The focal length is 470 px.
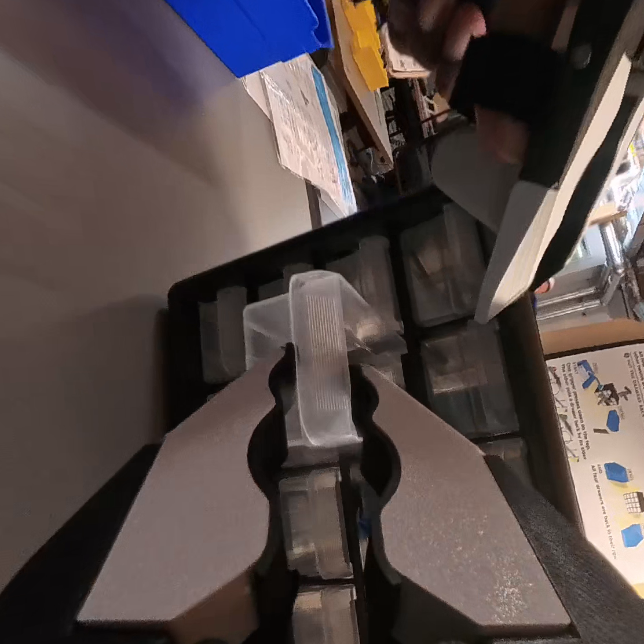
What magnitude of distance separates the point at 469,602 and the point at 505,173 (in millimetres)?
173

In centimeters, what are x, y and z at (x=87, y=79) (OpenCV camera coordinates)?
(-14.4, -14.4, 32.2)

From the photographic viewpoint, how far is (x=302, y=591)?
0.741 feet

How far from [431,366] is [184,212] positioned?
23.3cm

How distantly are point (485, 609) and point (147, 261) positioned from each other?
11.89 inches

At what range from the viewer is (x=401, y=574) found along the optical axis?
65 millimetres

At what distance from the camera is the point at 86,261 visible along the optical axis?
272 mm

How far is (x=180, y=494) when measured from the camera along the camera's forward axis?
8.0 centimetres

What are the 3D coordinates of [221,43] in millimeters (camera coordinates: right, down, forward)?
(-92, -248, 487)

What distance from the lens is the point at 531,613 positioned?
5.9 centimetres

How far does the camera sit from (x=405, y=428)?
10.0 centimetres

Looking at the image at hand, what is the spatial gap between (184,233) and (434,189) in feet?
0.645

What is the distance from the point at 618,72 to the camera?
16.4 centimetres

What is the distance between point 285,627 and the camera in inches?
8.83
